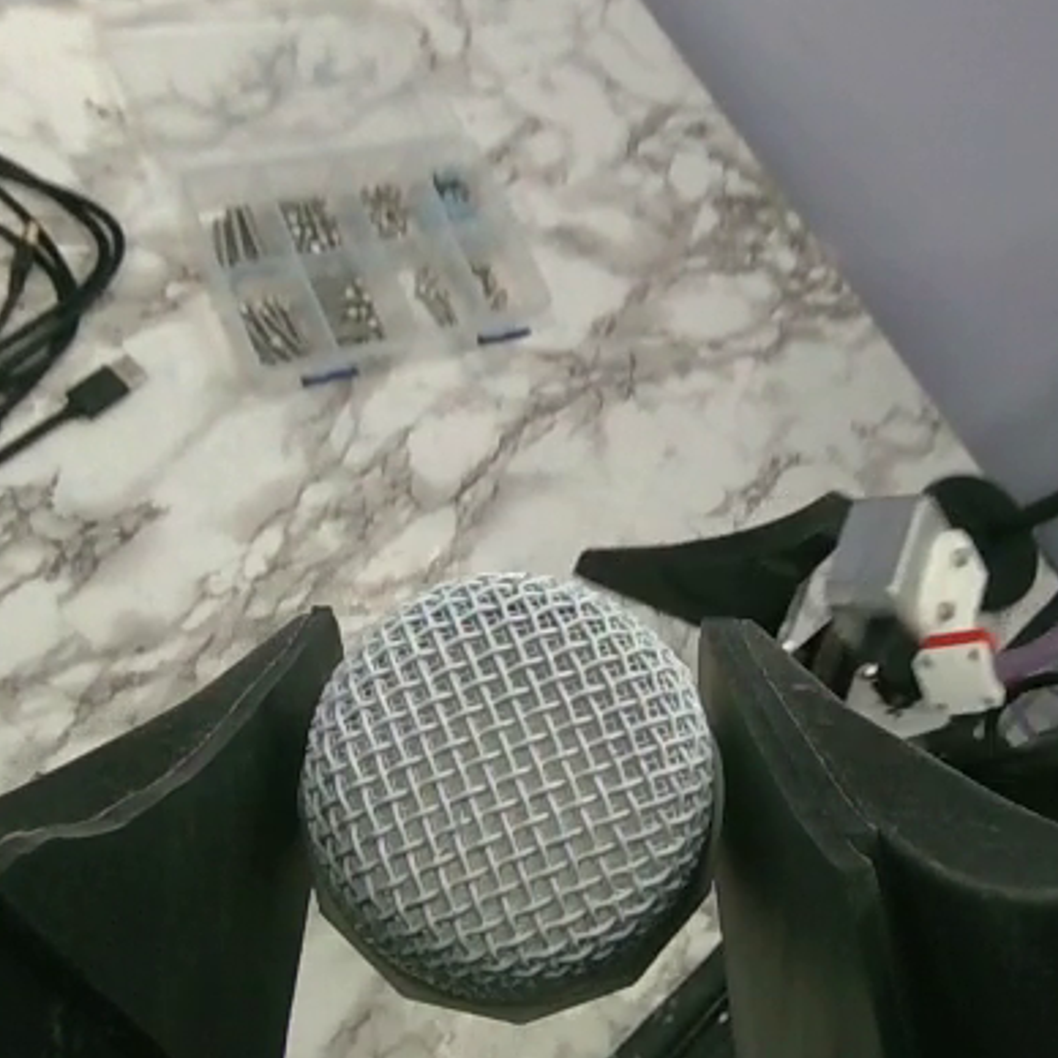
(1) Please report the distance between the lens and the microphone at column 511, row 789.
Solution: 11.3 centimeters
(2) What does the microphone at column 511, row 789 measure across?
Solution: 4.5 centimeters
